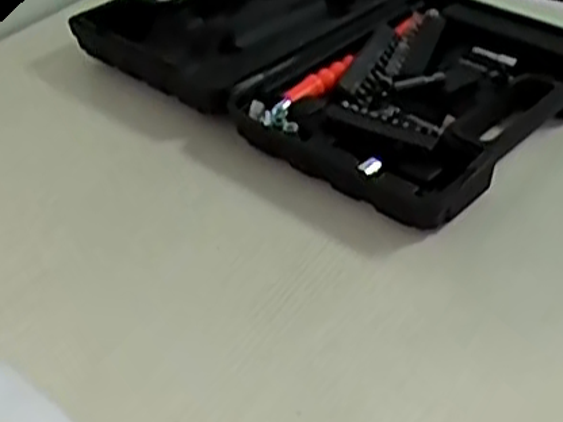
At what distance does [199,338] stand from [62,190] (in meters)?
0.161

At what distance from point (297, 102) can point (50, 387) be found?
0.789ft

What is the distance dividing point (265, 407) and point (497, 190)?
0.633ft

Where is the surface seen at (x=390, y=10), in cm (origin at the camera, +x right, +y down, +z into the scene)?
(8.2, -15.1, 62.4)

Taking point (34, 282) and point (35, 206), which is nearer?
point (34, 282)

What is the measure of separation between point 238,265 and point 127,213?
0.287ft

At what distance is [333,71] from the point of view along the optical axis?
0.572 meters

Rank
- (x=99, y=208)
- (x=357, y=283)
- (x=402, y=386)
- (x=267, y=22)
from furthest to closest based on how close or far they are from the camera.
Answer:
(x=267, y=22)
(x=99, y=208)
(x=357, y=283)
(x=402, y=386)

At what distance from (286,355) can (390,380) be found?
2.10 inches

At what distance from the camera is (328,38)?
0.609 meters

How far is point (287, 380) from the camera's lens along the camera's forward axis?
1.291ft

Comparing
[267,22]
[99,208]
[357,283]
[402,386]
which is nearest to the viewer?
[402,386]

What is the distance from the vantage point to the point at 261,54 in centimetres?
62.6

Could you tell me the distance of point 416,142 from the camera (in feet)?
1.611

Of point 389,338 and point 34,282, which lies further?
point 34,282

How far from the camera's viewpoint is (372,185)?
1.556 feet

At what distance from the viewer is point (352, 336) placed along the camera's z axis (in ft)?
1.353

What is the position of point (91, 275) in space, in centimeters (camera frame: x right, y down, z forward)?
(-10.3, 3.5, 46.0)

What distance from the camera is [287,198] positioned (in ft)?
1.614

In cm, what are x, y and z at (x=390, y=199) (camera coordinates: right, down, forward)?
(6.1, -0.6, 46.3)

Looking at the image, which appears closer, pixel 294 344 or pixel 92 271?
pixel 294 344

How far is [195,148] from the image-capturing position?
0.541 metres

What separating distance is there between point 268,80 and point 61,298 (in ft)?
0.666
